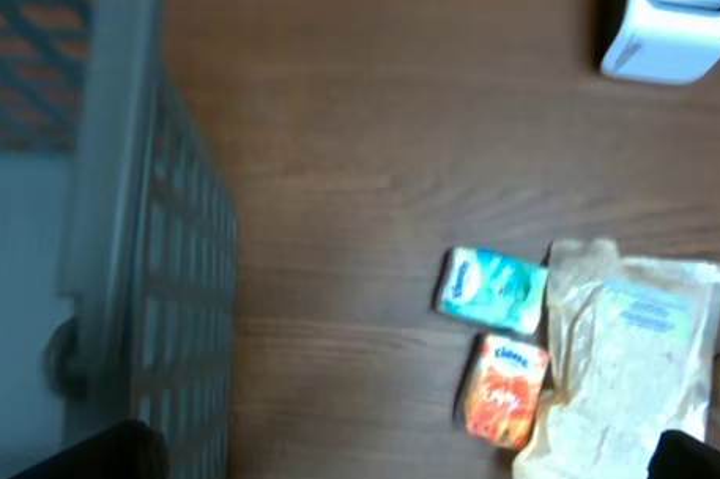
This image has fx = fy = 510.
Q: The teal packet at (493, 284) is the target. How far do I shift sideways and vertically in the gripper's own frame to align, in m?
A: Go 0.068 metres right and 0.106 metres down.
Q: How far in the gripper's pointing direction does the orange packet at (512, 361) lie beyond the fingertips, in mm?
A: Roughly 242 millimetres.
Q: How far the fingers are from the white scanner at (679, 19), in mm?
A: Distance is 416 millimetres.
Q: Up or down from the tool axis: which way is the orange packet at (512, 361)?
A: Shift down.
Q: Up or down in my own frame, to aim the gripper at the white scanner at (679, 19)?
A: Move up.
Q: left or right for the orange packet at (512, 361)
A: Right!
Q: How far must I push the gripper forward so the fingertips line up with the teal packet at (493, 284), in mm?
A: I'd say 270 millimetres.
